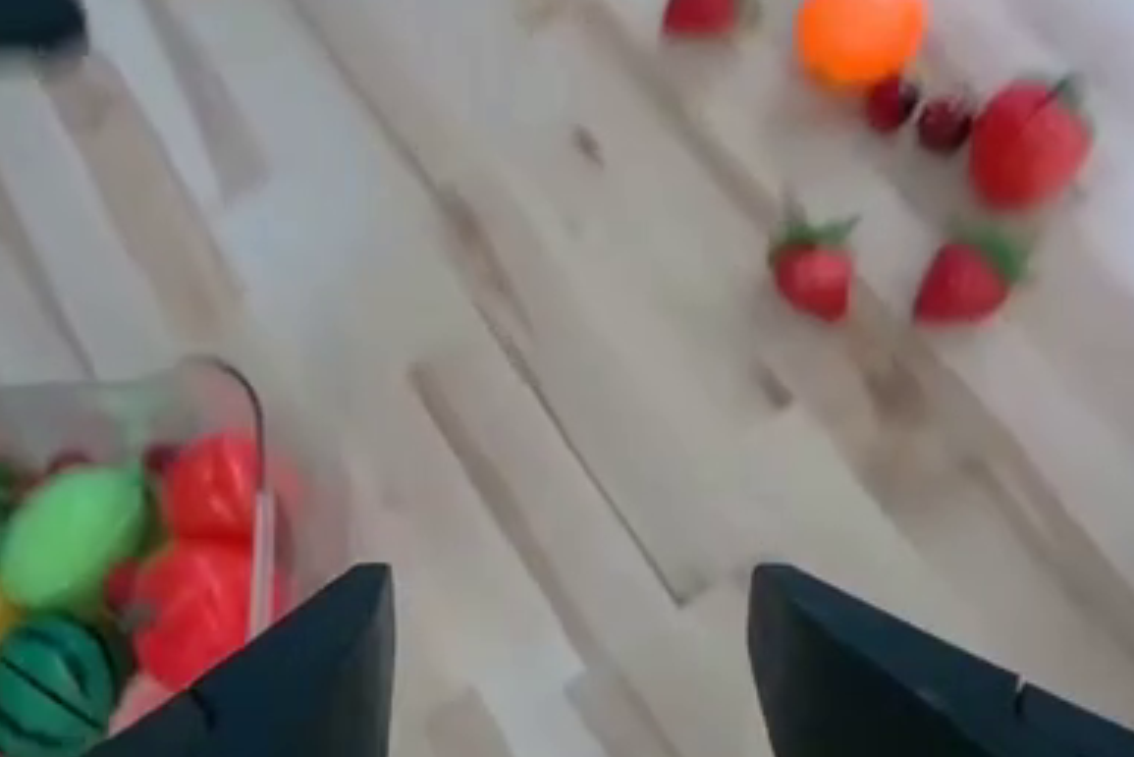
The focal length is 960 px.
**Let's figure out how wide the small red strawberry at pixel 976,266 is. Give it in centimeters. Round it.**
4 centimeters

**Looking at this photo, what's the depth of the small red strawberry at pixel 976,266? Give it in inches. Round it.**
15 inches

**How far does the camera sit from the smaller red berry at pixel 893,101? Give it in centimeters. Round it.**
40 centimeters

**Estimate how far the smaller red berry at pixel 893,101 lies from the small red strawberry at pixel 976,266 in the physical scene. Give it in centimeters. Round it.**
8 centimeters

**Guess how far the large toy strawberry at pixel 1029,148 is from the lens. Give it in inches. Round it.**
14 inches

